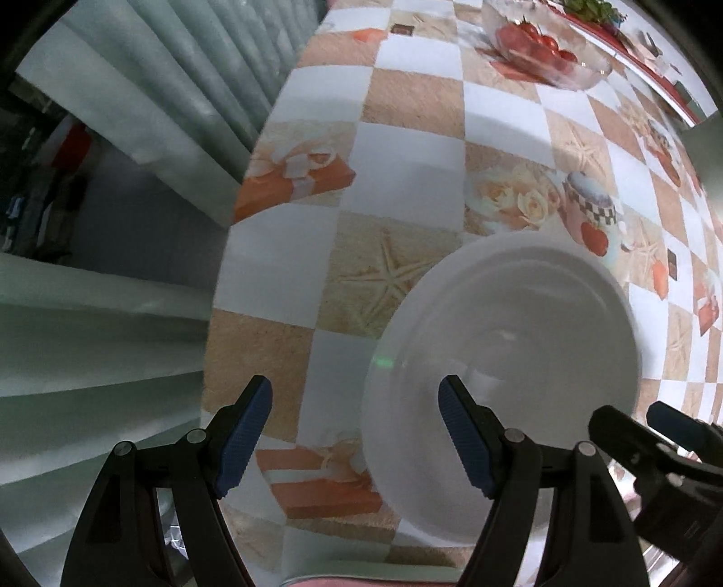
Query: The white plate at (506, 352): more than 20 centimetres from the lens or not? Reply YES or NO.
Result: NO
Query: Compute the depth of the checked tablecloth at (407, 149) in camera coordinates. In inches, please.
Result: I'd say 5.2 inches.
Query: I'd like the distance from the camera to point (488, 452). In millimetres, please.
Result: It's 66 millimetres away.
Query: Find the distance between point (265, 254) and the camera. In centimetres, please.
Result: About 13.3 centimetres from the camera.
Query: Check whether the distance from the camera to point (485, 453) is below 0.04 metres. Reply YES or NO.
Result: NO
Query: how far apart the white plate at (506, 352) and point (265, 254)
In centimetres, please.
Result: Close to 12.9 centimetres.
